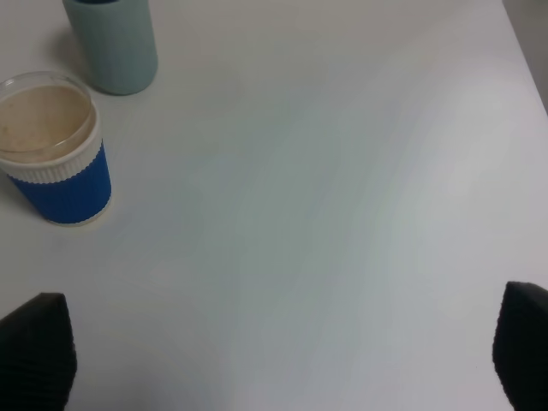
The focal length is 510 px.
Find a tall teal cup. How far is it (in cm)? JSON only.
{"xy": [115, 48], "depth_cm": 41.5}
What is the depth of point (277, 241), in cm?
38.8
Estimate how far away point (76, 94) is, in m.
0.340
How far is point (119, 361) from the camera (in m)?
0.328
